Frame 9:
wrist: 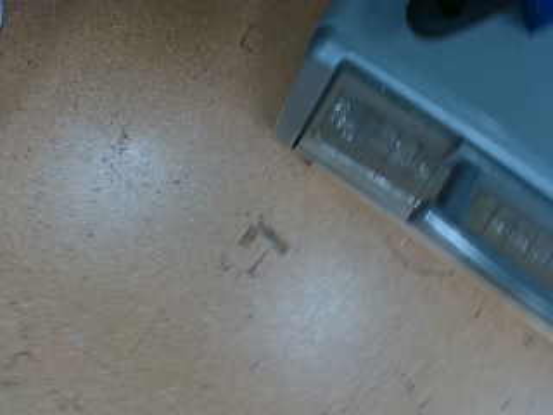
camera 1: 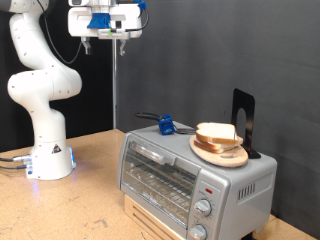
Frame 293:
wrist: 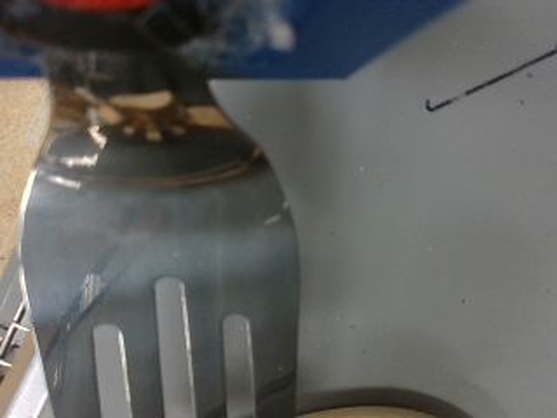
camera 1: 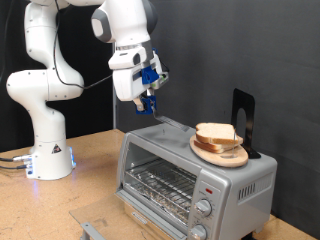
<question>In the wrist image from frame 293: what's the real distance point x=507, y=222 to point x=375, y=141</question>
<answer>50mm.</answer>
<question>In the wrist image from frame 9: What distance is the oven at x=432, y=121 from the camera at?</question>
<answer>282mm.</answer>
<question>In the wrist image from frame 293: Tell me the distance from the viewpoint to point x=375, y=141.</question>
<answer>156mm.</answer>
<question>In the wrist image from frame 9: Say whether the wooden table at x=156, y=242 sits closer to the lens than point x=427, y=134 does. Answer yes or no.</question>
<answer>No.</answer>
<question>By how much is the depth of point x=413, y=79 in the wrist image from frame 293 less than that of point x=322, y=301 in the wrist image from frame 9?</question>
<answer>370mm.</answer>
